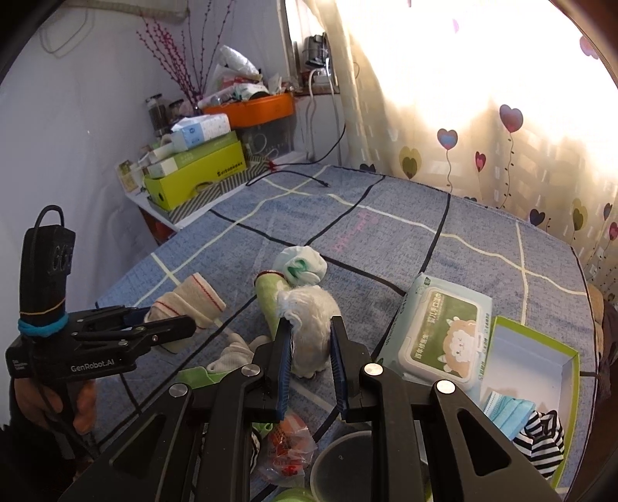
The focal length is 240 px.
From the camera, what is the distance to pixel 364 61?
15.49 inches

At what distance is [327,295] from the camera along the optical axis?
13.2 cm

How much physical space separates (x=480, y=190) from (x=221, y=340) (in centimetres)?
59.6

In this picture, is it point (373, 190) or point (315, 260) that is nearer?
point (315, 260)

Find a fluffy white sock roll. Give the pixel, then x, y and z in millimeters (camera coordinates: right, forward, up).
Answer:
[313,321], at (2, 105, -26)

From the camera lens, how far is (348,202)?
1.439 feet

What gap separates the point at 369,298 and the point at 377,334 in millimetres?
47

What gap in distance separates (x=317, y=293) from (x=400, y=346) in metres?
0.083

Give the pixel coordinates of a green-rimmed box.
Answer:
(541, 355)

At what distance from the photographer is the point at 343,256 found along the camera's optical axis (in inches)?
12.94

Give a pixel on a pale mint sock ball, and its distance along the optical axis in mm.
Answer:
(301, 267), 265 mm

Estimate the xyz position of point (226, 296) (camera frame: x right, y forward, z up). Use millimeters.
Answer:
(-109, 303, -45)

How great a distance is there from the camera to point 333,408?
0.186 meters

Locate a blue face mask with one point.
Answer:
(506, 409)

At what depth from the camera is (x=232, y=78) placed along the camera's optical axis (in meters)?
0.551

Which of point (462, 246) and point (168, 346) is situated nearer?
point (168, 346)

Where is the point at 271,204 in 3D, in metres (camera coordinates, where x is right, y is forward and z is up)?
(-0.073, 0.460, 0.116)

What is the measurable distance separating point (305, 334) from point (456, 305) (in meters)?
0.152

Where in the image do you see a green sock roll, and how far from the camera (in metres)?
(269, 295), 0.231 metres

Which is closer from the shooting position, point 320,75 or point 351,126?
point 351,126

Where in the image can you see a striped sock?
(541,436)

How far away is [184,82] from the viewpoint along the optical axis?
0.638 m

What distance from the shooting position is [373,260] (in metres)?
0.318
